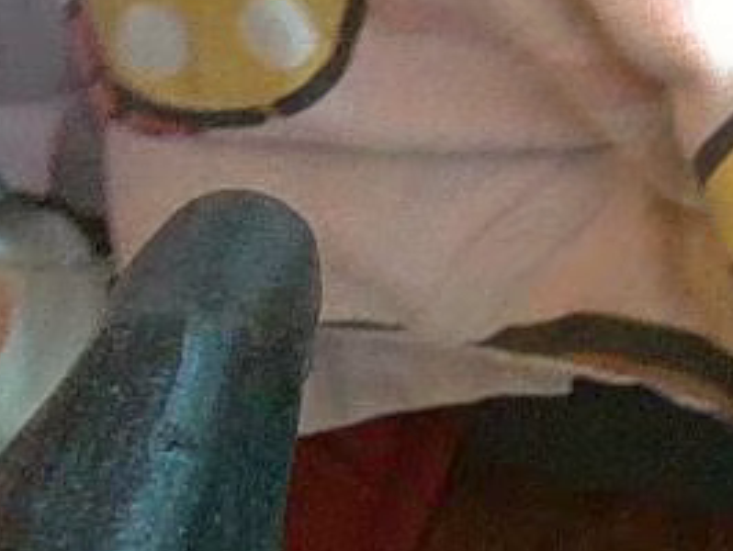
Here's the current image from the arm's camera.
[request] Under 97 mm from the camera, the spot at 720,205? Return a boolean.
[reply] false
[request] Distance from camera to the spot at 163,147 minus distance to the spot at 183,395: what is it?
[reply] ~165 mm
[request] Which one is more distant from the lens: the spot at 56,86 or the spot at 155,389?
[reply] the spot at 56,86
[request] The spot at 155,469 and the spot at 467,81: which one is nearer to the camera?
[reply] the spot at 155,469
